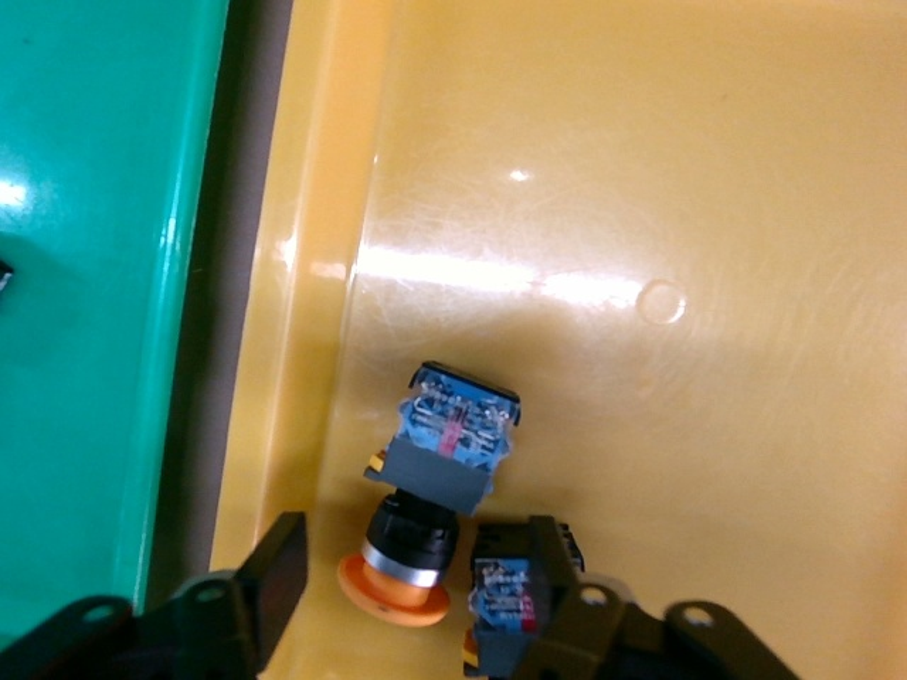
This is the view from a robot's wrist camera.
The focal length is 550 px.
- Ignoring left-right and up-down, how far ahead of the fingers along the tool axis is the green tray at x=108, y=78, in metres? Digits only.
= 0.053
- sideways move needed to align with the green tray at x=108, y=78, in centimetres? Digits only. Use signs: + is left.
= 11.6
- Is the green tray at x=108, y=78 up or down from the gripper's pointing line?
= up
